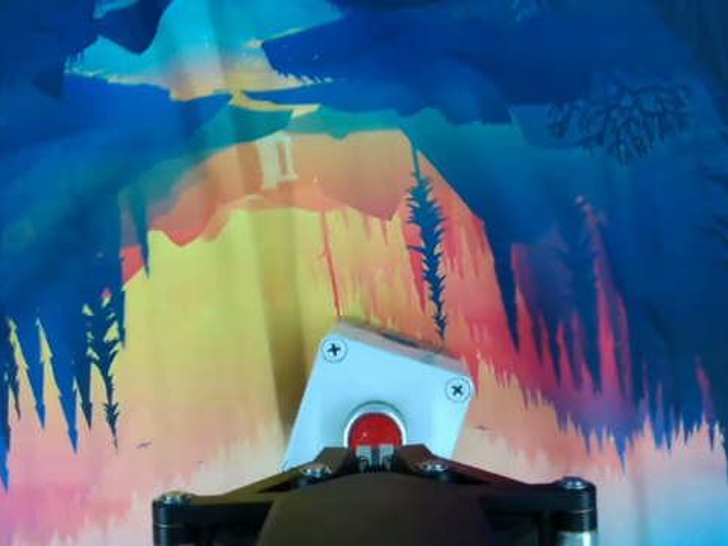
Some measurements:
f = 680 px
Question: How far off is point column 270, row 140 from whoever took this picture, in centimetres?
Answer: roughly 38.6cm

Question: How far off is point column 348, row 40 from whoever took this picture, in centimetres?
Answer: roughly 38.2cm

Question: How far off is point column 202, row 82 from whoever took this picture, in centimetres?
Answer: roughly 38.5cm

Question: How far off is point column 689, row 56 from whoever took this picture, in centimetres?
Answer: roughly 37.7cm

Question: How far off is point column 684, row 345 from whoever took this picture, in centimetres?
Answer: roughly 38.4cm

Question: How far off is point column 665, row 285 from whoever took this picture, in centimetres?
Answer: roughly 38.3cm

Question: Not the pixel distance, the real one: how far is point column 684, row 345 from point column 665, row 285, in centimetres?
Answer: roughly 3.6cm

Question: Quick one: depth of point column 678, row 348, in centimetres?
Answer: roughly 38.4cm

